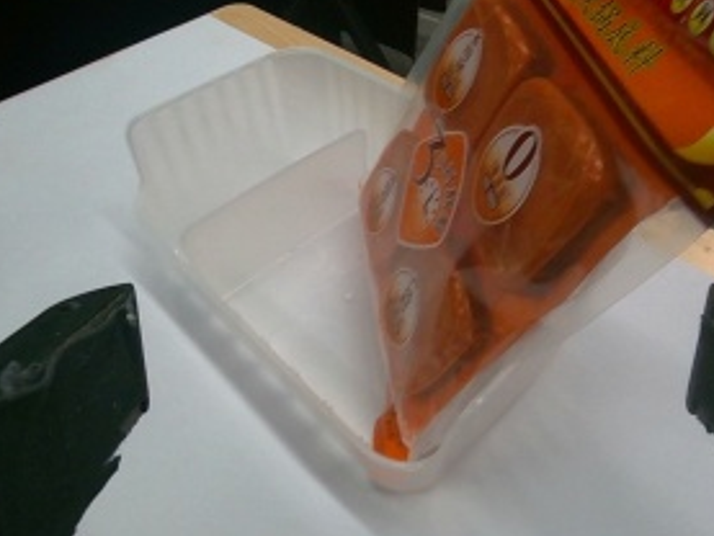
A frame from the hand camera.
<question>How far into the scene is the point at 506,398, counting from the camera? (Unit: inches) A rough figure will do.</question>
<answer>11</answer>
<question>How far away from the viewer does the container seen at 248,155 sit? (Unit: inches) A rough figure will do.</question>
<answer>14</answer>
<question>What's the distance between the bag seen at 519,181 and the point at 47,91? (Unit: inches) A rough figure will do.</question>
<answer>18</answer>
